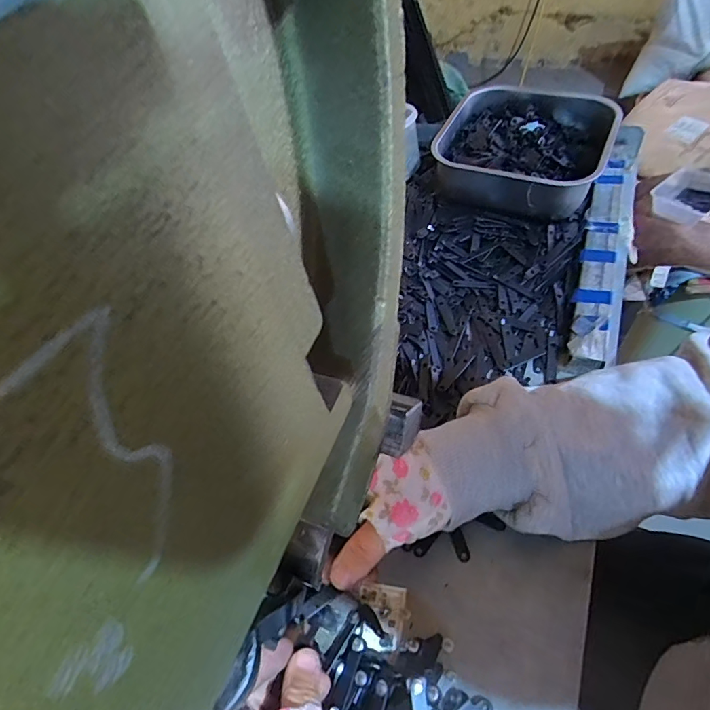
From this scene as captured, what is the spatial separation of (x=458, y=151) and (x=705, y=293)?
24.12 inches

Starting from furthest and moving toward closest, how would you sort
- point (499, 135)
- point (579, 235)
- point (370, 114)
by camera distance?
point (499, 135)
point (579, 235)
point (370, 114)

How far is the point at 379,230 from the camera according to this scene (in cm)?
14.7

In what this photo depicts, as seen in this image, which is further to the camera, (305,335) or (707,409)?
(707,409)

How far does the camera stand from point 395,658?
300 millimetres

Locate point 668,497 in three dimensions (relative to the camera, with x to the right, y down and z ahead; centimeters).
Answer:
(19.2, 8.7, 28.2)

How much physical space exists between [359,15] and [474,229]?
0.42 m

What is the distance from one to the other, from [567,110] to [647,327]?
583mm

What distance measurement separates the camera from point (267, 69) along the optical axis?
0.404ft

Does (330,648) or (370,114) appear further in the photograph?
(330,648)

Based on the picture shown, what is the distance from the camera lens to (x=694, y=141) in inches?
60.84

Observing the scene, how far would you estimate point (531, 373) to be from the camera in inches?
16.06

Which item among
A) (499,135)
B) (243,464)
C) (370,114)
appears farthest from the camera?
(499,135)

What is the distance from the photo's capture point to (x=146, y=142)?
0.207ft

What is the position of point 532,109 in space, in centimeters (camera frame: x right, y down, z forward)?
(21.1, -29.2, 54.8)

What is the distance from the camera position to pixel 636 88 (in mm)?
1880

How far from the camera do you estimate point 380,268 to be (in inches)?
5.97

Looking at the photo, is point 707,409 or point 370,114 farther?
point 707,409

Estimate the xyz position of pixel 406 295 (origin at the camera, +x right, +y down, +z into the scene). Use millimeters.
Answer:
(52, -60, 465)

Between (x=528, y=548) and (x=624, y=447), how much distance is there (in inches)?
3.94

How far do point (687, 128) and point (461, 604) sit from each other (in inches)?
74.50

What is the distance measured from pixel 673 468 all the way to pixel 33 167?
34.3cm

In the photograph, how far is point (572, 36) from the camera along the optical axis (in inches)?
88.88
